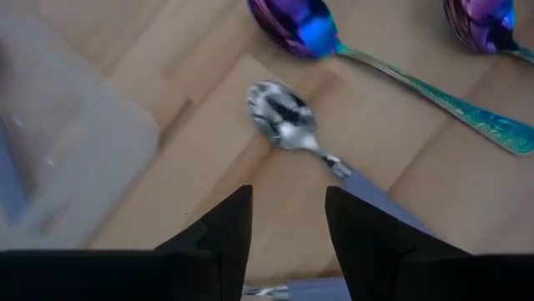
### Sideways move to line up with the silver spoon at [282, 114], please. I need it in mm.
Something like 2 mm to the left.

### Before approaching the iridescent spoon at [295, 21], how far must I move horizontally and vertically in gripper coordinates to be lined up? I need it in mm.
It's 6 mm to the right and 75 mm up.

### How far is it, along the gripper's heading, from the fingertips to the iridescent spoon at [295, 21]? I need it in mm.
Roughly 85 mm ahead of the tips.

